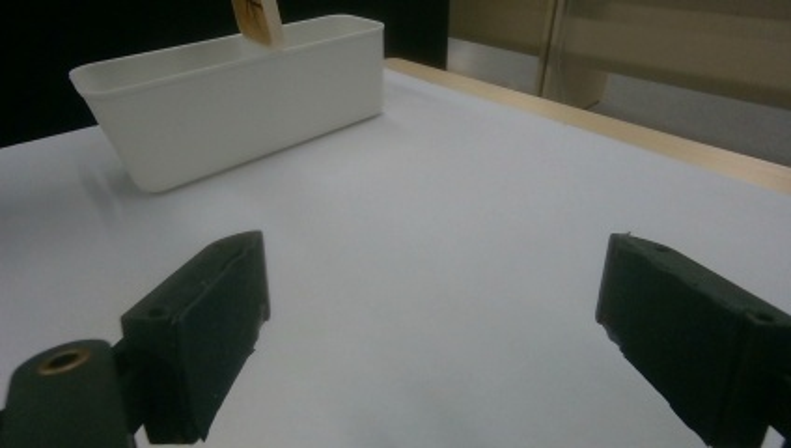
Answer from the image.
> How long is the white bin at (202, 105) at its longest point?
Approx. 25.6cm.
